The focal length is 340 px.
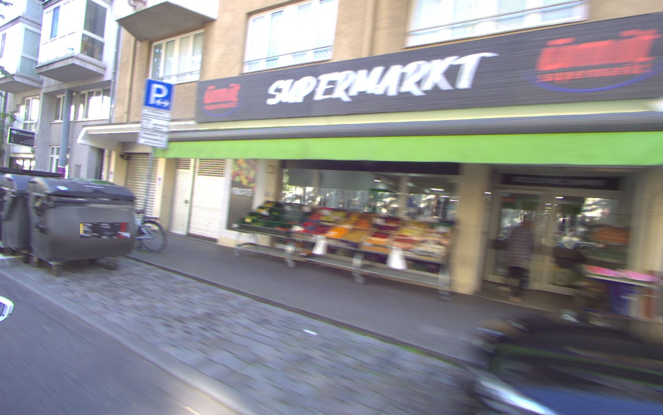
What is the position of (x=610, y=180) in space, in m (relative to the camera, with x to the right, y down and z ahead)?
(5.57, -0.70, 6.84)

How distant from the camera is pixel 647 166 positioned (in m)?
3.35

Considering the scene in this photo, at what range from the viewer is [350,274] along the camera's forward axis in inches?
289

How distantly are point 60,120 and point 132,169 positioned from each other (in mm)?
7848

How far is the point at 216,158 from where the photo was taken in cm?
674

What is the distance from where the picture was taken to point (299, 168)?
8.69m

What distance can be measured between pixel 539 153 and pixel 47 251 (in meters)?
6.93

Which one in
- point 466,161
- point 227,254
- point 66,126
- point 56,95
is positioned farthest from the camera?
point 56,95

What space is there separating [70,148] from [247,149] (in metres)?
15.2

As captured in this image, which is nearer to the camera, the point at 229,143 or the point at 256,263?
the point at 229,143

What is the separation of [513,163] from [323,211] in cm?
477

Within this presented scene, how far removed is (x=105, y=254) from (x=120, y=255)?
28cm

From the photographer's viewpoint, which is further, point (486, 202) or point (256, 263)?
point (256, 263)

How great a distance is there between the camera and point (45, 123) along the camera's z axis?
1757 cm

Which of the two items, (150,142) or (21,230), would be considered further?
(150,142)

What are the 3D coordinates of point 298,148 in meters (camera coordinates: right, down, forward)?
(-0.57, -1.09, 5.66)

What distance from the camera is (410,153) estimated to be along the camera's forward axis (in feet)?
15.2

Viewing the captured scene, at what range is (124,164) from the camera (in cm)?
1361

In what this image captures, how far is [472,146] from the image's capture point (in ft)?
13.9

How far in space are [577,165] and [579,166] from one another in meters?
0.03

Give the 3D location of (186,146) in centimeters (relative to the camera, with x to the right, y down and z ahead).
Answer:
(-312, -145, 727)

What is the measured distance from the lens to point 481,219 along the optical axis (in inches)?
255

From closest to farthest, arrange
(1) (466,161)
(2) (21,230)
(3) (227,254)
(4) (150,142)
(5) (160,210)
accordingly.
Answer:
1. (1) (466,161)
2. (2) (21,230)
3. (4) (150,142)
4. (3) (227,254)
5. (5) (160,210)
